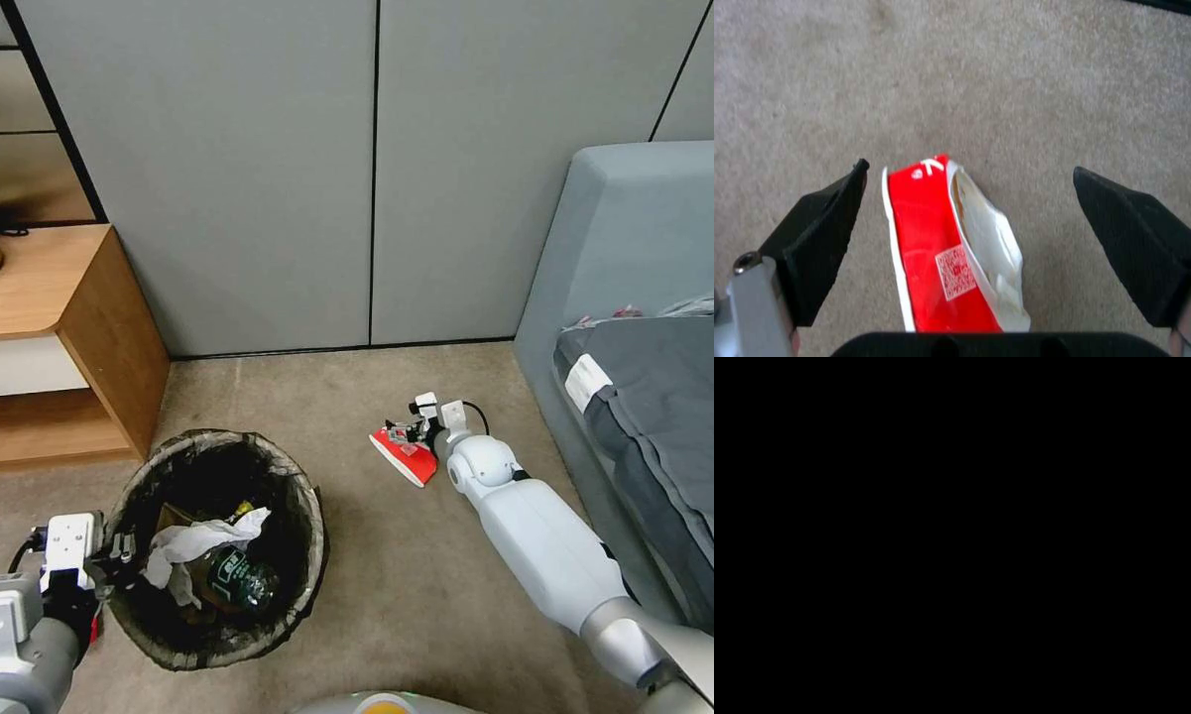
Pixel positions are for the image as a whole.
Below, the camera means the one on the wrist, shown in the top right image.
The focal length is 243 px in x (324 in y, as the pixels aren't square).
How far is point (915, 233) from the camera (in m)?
0.175
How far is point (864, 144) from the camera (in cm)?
22.8
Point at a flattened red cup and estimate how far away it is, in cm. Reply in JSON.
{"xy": [937, 247], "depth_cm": 16.9}
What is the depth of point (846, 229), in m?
0.100
